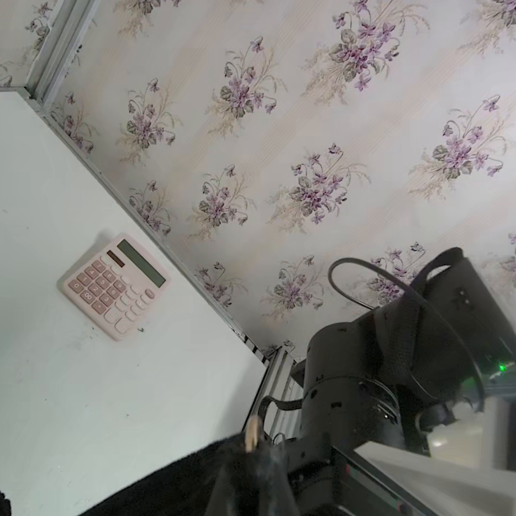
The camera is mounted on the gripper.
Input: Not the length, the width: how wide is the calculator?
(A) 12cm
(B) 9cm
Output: (A) 12cm
